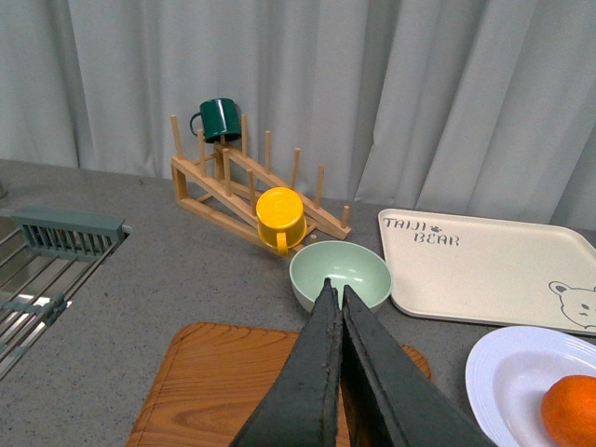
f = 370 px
Operator: Okay, the spot at pixel [419, 164] versus the wooden board located at [224, 382]: which one's closer to the camera?
Robot: Pretty sure it's the wooden board located at [224, 382].
Operator: So how far away from us is the spot at pixel [199, 83] in this picture?
Robot: Roughly 67.5 cm from the viewpoint.
Operator: Between the green bowl located at [370, 272] and the spot at pixel [207, 20], what's the distance?
Robot: Best guess: 49.3 cm.
Operator: is the green bowl located at [370, 272] closer than 100 cm to the camera
Robot: yes
Operator: is the spot at pixel [310, 119] closer than 40 cm to the camera
Robot: no
Operator: i need the depth for the spot at pixel [170, 66]
Robot: Approximately 66.5 cm.
